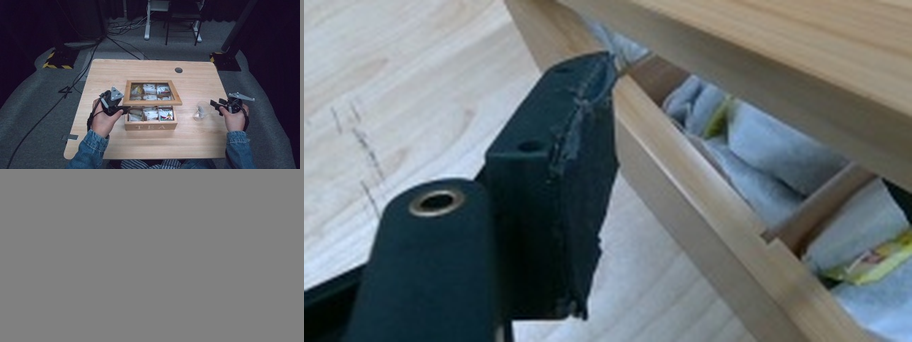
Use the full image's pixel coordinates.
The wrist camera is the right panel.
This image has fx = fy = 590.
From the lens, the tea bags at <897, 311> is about 6 in away.
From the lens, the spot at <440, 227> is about 3 in away.
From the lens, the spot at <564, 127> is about 3 in away.
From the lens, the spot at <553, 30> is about 8 in away.
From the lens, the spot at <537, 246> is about 3 in away.
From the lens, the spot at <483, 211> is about 3 in away.
